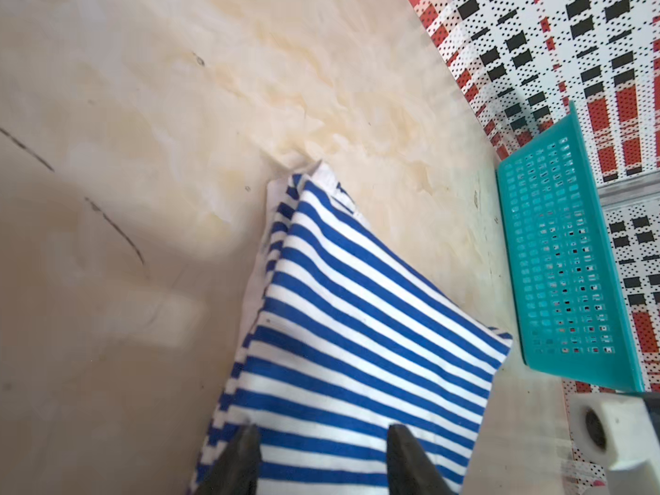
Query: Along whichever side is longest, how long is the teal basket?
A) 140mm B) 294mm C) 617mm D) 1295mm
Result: B)
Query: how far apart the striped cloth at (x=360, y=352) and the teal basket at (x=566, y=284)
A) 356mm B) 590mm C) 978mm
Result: A)
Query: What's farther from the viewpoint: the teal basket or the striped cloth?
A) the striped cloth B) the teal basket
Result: B)
